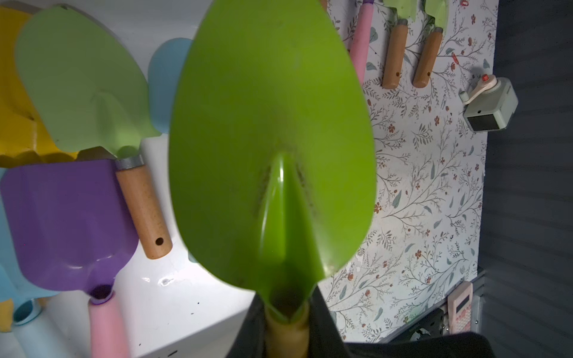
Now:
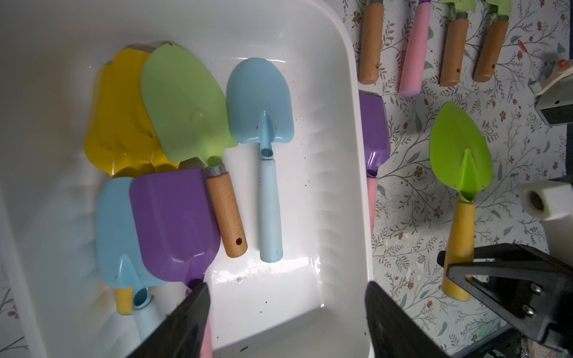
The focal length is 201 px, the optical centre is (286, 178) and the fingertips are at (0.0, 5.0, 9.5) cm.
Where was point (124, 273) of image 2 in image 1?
out of view
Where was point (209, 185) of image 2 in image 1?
[119, 178]
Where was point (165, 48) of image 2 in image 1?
[56, 11]
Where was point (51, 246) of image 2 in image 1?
out of view
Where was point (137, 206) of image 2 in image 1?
[9, 204]
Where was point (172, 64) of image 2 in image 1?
[66, 32]
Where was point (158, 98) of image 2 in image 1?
[41, 72]
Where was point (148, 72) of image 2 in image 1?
[28, 38]
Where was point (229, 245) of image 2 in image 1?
[147, 246]
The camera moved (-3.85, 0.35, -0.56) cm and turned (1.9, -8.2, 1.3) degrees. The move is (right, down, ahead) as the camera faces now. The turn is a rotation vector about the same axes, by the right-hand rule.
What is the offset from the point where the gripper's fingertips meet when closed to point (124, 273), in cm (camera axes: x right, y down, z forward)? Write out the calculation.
Match in image 1: out of view, so can't triangulate
Depth ≈ 16.0 cm
Right of the camera ≈ -12.9 cm
Down from the camera ≈ 7.1 cm
Offset = (right, down, depth) - fingertips = (-12.9, 7.1, 16.0) - (0.0, 5.0, 9.5) = (-12.9, 2.1, 6.5) cm
If I closed now, would that point be between the fingertips? no
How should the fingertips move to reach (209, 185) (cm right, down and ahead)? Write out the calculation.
Match in image 1: (119, 178)
Lens distortion: small
With the camera's turn undone = (119, 178) rotated by (-1.9, 8.2, -1.3) degrees = (163, 187)
Shift in x = 163 - 209 = -46 px
Pixels from centre = 163 - 286 = -123 px
Depth = (focal length * move right - pixels from centre * move ahead) / shift = (201 * (-3.85) - (-123) * (-0.56)) / (-46) = (-773.85 - 68.88) / (-46) = -842.73 / (-46) = 18.3 cm
Right of the camera = (x - centre x) * depth / focal length = (209 - 286) * 18.3 / 201 = -7.0 cm
Down from the camera = (y - centre y) * depth / focal length = (185 - 178) * 18.3 / 201 = 0.6 cm
Offset = (right, down, depth) - fingertips = (-7.0, 0.6, 18.3) - (0.0, 5.0, 9.5) = (-7.0, -4.4, 8.8) cm
If I closed now, would that point be between the fingertips? no
